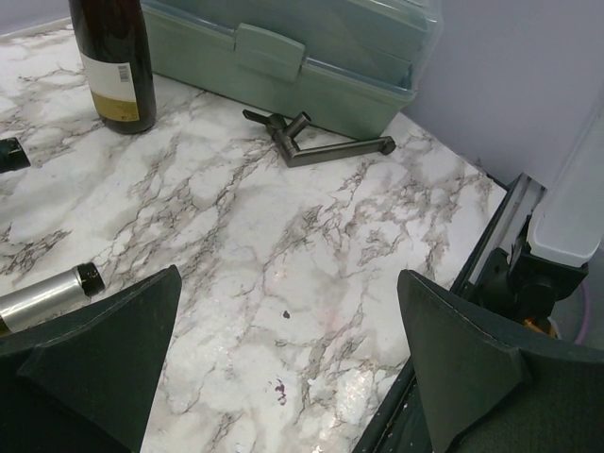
Is it the surface at (236, 138) or the surface at (458, 427) that's farther from the camera? Answer in a sentence.
Answer: I think the surface at (236, 138).
Say the depth of the surface at (153, 310). Tell me briefly.
Answer: Roughly 12.3 centimetres from the viewpoint.
Okay, how far behind the surface at (477, 391) does the surface at (317, 31) sit? Tell me briefly.
Answer: by 39.3 centimetres
distance from camera to the surface at (476, 41)? Answer in a sentence.
Answer: The surface at (476, 41) sits about 60.1 centimetres away.
Depth estimate for the surface at (511, 117), please. Tell me briefly.
Answer: Close to 63.5 centimetres.
What's the straight distance from the surface at (317, 31) over to the surface at (476, 41)? Tell me briefly.
Answer: About 29.8 centimetres apart.
